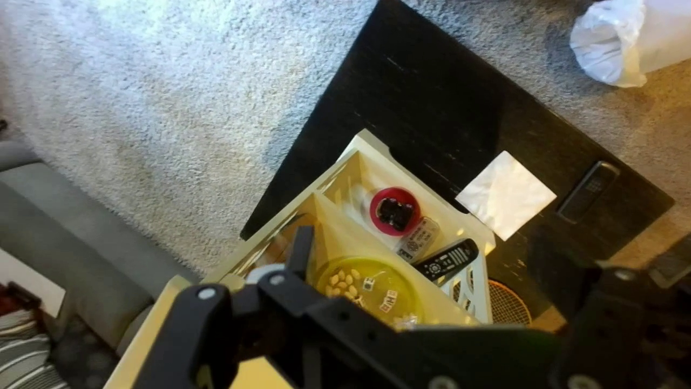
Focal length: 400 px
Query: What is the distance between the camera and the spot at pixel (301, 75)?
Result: 137.8 centimetres.
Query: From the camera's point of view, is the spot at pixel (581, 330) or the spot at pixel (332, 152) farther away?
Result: The spot at pixel (332, 152).
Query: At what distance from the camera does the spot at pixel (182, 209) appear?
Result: 172.0 centimetres.
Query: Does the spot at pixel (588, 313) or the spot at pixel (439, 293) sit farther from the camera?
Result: The spot at pixel (439, 293).
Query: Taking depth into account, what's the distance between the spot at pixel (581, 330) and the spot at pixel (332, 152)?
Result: 96.1 centimetres.
